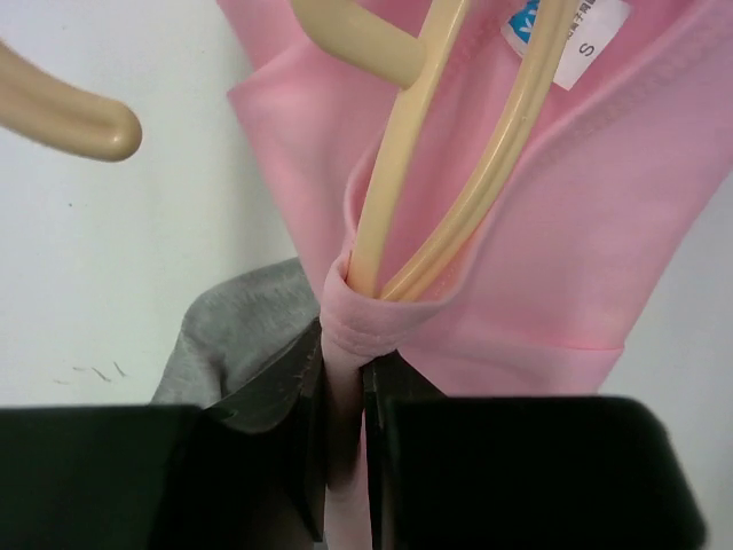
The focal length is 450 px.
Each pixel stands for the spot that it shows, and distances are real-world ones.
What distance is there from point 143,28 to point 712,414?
1.408 ft

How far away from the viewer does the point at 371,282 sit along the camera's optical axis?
3.82 inches

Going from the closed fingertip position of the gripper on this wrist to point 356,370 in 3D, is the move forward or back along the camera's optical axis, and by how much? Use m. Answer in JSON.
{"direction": "back", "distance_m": 0.045}

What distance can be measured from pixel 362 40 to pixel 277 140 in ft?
0.562

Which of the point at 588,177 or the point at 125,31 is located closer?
the point at 588,177

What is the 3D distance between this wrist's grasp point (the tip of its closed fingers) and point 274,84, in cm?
15.8

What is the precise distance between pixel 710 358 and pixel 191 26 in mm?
376

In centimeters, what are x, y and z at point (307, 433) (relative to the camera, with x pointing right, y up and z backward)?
(-1.2, -3.0, -8.4)

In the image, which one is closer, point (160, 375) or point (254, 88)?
point (254, 88)

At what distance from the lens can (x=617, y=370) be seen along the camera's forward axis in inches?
10.79

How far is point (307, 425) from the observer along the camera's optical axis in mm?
84

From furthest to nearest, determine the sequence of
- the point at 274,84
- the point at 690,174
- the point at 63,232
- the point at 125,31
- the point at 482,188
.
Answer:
the point at 63,232, the point at 125,31, the point at 274,84, the point at 690,174, the point at 482,188

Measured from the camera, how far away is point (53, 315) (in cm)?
34.1

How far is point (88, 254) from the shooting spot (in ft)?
1.068

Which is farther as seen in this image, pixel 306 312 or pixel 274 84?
pixel 306 312

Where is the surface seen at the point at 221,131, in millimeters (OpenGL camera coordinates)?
(-97, 93, -289)

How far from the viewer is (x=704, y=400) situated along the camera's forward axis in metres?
0.269

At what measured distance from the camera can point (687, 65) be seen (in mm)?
125

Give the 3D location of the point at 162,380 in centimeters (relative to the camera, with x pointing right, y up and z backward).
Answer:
(-14.7, -7.4, -31.4)

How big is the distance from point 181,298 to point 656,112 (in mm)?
296

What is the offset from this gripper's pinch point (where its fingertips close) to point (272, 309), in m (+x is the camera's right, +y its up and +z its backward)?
(-0.059, -0.004, -0.149)

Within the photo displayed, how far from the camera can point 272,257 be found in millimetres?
300

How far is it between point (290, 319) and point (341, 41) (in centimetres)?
23.0

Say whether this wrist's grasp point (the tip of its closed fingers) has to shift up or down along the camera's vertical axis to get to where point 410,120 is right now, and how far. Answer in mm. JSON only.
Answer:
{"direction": "up", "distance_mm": 52}

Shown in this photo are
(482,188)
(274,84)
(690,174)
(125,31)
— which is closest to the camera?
(482,188)

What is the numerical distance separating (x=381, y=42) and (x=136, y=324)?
31.1cm

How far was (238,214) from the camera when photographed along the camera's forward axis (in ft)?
0.979
